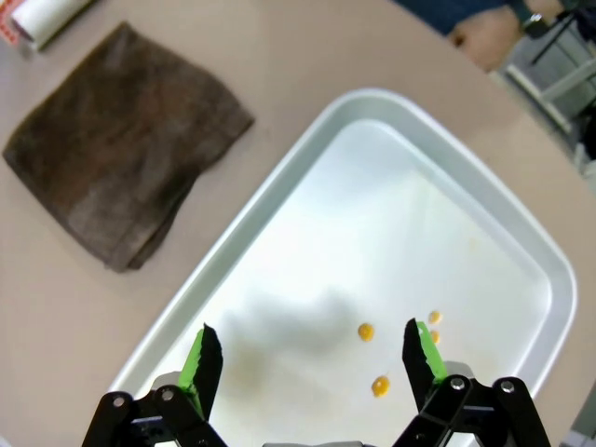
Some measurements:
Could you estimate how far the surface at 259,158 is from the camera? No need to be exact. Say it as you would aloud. twenty-five centimetres
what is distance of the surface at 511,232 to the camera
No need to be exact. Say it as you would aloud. twenty-six centimetres
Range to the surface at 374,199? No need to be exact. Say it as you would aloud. twenty-five centimetres
